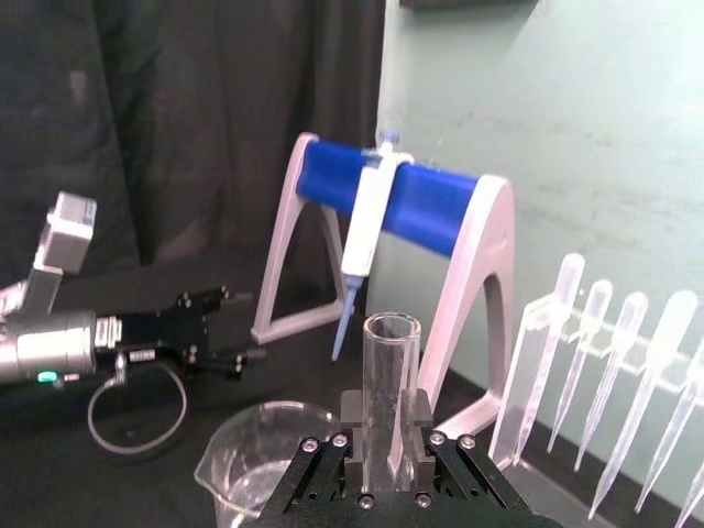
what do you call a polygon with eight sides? a polygon with eight sides is called an octagon.
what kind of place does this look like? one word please lab
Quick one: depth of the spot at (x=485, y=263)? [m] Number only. 0.357
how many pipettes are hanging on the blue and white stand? there's one pipette hanging on it.
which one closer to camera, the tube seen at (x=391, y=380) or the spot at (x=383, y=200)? tube seen at (x=391, y=380)
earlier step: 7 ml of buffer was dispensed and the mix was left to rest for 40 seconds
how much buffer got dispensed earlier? 7 ml of buffer was dispensed.
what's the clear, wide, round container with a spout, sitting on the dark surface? a glass beaker
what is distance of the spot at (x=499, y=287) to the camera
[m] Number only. 0.389
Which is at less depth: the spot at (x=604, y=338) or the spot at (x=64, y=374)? spot at (x=604, y=338)
